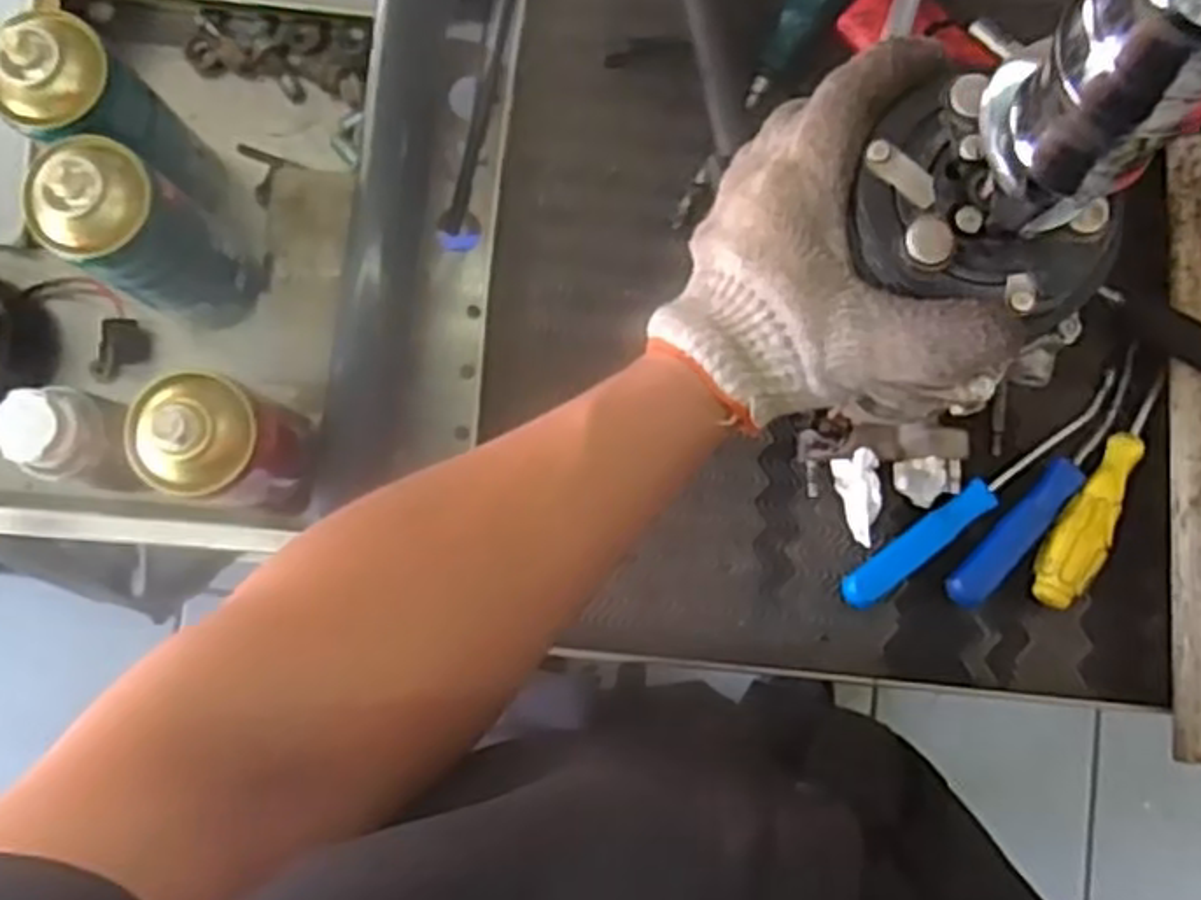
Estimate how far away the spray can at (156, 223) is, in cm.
60.0
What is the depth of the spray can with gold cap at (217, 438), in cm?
57.4
